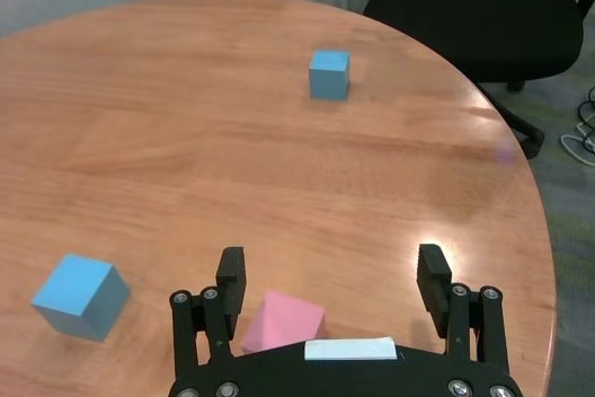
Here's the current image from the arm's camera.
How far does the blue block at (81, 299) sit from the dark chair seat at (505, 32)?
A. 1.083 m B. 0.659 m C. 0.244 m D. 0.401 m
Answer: A.
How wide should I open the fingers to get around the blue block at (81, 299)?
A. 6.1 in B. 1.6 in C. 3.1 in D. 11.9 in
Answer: B.
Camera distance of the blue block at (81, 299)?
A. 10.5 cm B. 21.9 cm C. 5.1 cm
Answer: B.
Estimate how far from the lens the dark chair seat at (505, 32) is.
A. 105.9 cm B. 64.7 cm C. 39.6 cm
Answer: A.
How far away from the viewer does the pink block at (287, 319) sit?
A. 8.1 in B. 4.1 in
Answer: A.
